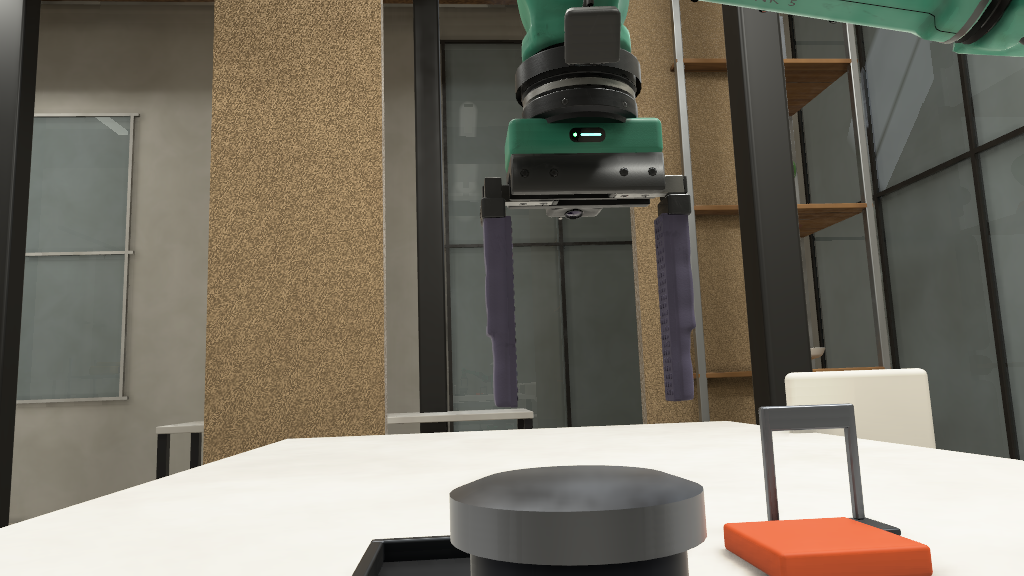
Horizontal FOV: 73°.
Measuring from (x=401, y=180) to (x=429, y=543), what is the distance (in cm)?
537.8

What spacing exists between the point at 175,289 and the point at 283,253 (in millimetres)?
3034

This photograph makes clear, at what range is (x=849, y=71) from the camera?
3.508 meters

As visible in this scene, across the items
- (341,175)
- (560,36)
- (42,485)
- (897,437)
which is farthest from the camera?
(42,485)

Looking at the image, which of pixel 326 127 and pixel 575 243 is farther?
pixel 575 243

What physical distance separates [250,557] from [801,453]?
42.89 inches

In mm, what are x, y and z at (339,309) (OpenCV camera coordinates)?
(-749, 93, 3006)

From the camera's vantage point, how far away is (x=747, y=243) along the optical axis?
2833 mm

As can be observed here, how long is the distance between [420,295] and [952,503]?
390.8 centimetres

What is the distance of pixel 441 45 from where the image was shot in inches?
234.49

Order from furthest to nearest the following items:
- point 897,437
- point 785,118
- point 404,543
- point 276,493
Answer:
point 785,118 → point 897,437 → point 276,493 → point 404,543

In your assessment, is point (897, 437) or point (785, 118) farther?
point (785, 118)

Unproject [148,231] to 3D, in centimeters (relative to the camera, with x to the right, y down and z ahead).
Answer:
(-293.2, -45.6, 558.2)

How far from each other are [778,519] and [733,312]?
280.0cm

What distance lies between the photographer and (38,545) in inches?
29.95

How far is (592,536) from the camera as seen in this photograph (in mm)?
294

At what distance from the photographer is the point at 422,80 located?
4759 mm

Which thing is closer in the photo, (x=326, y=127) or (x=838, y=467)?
(x=838, y=467)

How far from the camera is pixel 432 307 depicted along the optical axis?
14.920 ft

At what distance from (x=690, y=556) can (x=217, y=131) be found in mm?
3012

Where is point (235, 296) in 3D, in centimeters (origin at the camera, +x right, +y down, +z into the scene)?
(-119.1, 3.7, 298.1)

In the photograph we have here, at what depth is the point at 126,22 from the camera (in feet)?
19.054

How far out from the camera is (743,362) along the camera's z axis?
10.967 ft
